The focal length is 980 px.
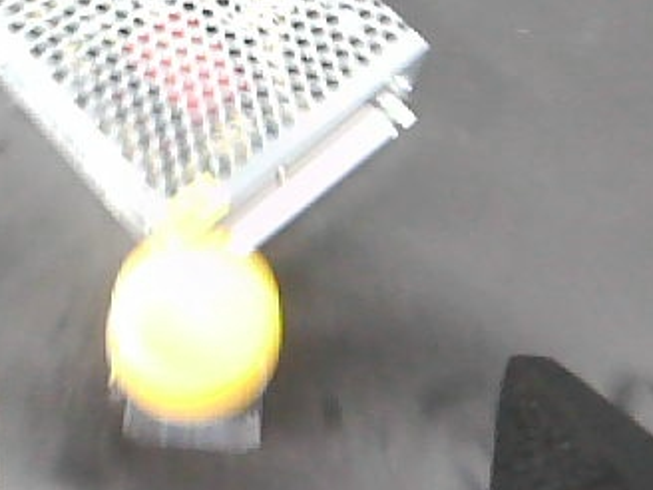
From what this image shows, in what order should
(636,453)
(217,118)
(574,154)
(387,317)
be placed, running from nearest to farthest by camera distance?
(636,453)
(217,118)
(387,317)
(574,154)

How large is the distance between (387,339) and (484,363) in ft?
0.101

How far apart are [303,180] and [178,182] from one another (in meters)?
0.049

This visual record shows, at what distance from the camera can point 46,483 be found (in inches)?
11.01

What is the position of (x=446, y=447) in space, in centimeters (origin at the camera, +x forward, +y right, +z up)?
(30.0, 3.5, -6.0)

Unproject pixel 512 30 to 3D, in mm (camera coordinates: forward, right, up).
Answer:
(359, 67, 78)

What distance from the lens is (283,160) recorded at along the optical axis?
0.286 m

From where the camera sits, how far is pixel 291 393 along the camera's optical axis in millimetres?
299

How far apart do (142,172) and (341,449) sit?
0.100 metres

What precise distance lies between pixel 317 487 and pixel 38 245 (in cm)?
11.2

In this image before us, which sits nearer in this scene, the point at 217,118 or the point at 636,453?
the point at 636,453

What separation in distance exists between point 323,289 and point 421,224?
0.040 meters

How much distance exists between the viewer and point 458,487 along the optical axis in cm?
29.7

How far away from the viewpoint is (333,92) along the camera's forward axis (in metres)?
0.295

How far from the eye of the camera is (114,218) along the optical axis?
31.1cm

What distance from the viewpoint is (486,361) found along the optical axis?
1.022ft

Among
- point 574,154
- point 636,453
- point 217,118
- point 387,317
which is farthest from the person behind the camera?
point 574,154

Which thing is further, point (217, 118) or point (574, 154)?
point (574, 154)

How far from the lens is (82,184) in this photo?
1.029 feet

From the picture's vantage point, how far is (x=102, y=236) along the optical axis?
308mm

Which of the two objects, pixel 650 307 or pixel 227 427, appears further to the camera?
pixel 650 307

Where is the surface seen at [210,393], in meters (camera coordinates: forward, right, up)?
(0.225, -0.027, -0.034)

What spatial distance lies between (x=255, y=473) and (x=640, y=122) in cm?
18.0
